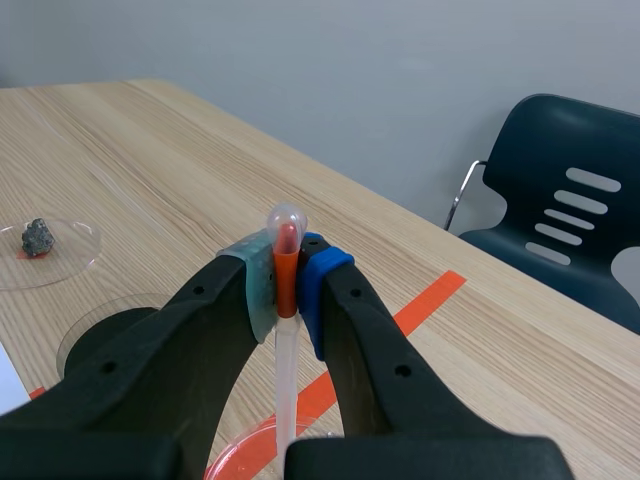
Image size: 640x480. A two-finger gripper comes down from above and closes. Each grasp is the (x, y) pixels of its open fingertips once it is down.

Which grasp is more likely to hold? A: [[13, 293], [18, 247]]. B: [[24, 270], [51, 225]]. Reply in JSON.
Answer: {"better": "B", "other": "slips"}

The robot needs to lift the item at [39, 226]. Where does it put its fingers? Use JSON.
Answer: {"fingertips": [[8, 253], [69, 238]]}

